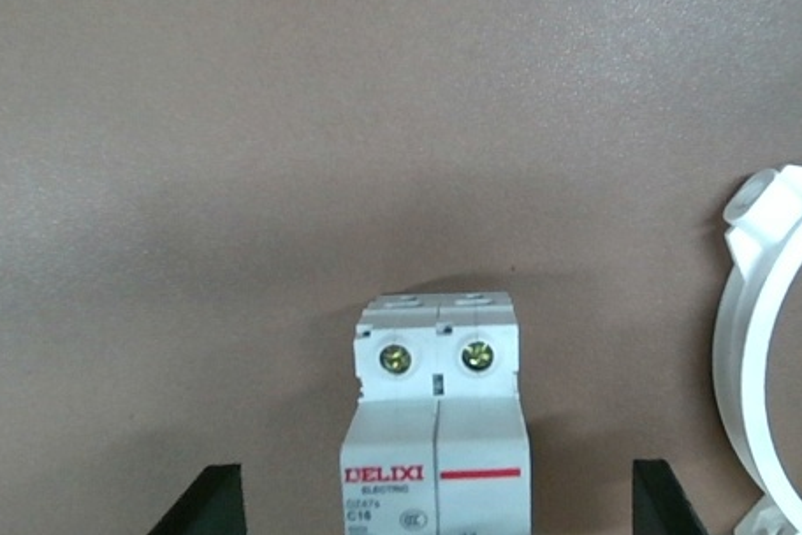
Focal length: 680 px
If the white clip located at 753,384 drifted to the left in the image, would it gain clearance from the circuit breaker located at 437,495?
(A) no (B) yes
-> A
From the camera's view, which side of the white clip located at 753,384, right or left, is nearer to the gripper?
(A) right (B) left
-> B
